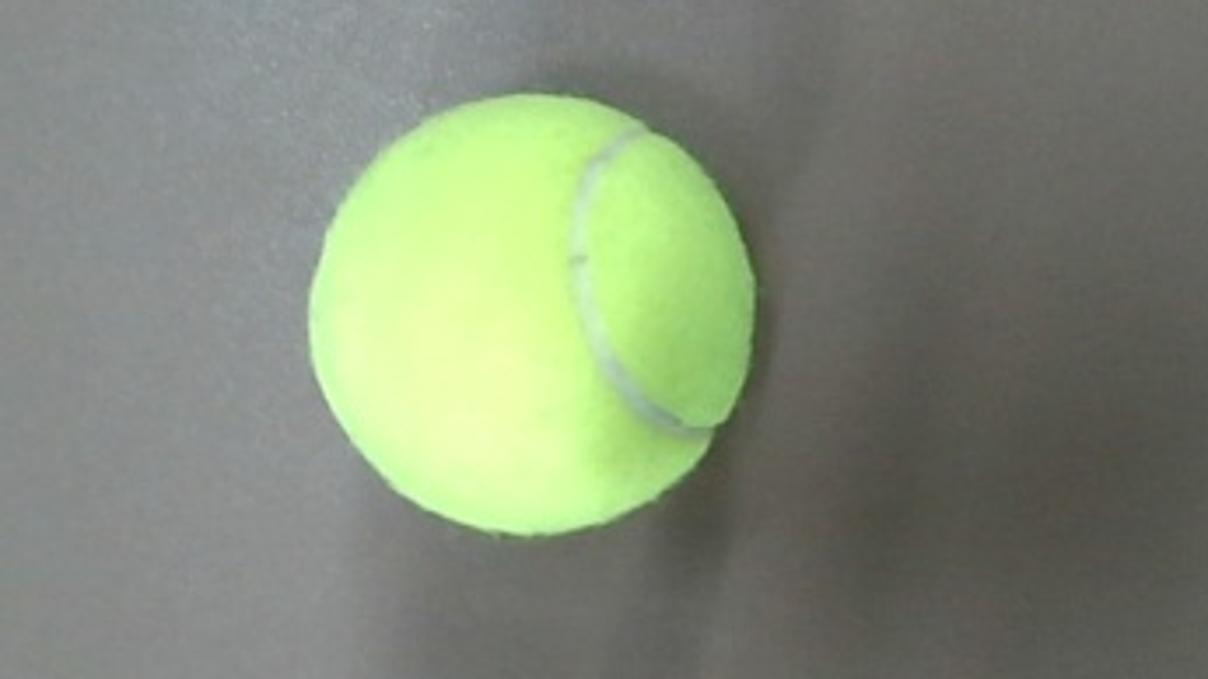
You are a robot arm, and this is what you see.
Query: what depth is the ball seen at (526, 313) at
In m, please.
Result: about 0.188 m
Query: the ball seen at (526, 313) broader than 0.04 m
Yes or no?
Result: yes
